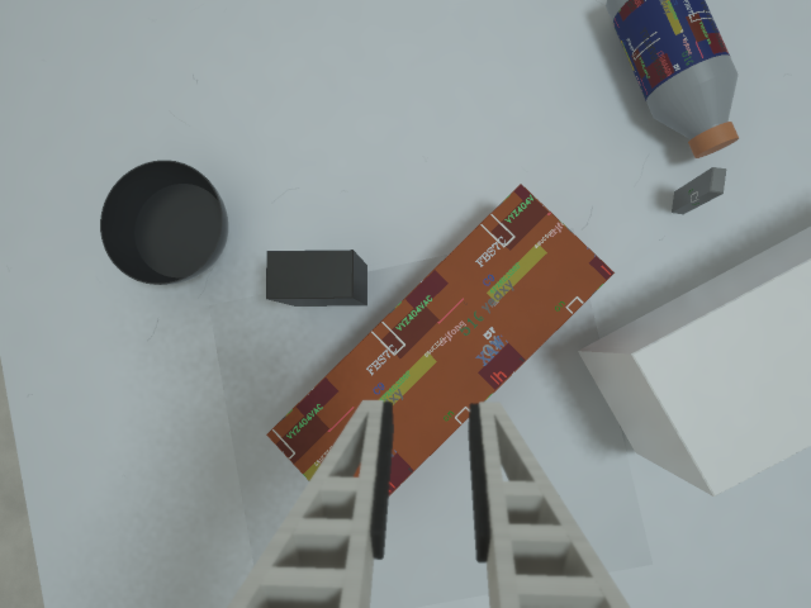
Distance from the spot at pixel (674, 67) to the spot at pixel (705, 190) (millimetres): 91 millimeters
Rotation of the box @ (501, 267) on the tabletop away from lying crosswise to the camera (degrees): 45°
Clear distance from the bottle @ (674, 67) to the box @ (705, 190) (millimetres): 19 millimeters
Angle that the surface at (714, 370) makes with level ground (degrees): 0°
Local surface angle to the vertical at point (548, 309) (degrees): 90°
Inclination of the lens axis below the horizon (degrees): 84°
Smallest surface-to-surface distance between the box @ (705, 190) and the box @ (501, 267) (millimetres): 87 millimeters
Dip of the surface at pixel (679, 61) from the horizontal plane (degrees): 30°
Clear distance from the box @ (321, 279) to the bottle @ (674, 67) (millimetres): 247 millimeters
